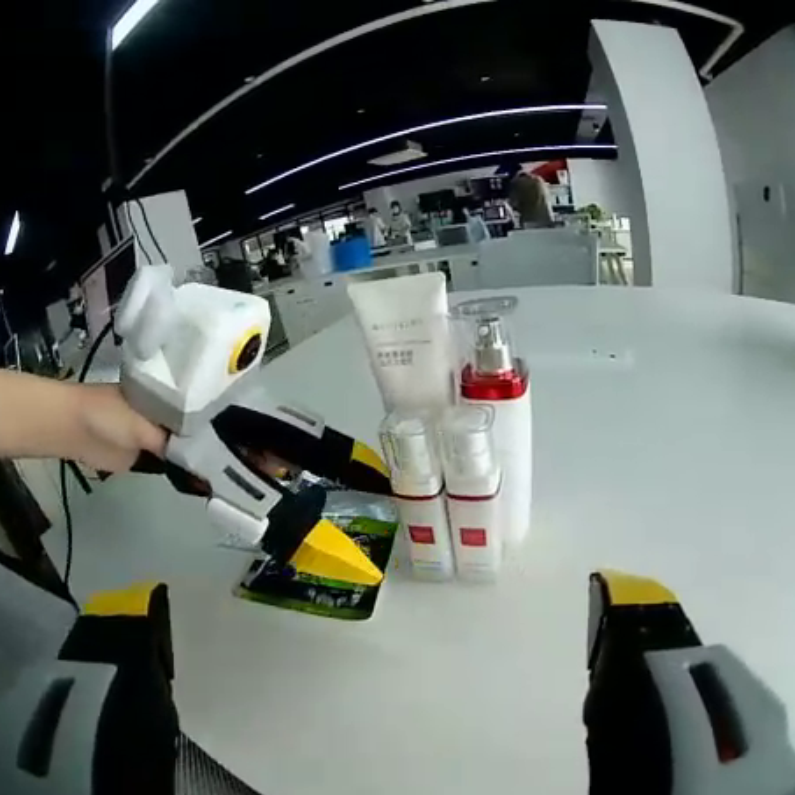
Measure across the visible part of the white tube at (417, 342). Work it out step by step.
Real size: about 4.8 cm
Edge pixels: (368, 346), (448, 340)
Size in pixels = sqrt((448 - 368)^2 + (346 - 340)^2) = 80 px
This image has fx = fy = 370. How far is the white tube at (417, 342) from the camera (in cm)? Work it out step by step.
Distance from the camera = focal length * real size / size in pixels = 370 * 4.8 / 80 = 22.2 cm
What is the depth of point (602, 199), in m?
3.900
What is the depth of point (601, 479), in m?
0.271
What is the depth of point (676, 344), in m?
0.450
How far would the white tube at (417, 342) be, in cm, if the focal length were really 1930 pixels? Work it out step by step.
Distance from the camera = focal length * real size / size in pixels = 1930 * 4.8 / 80 = 115.8 cm
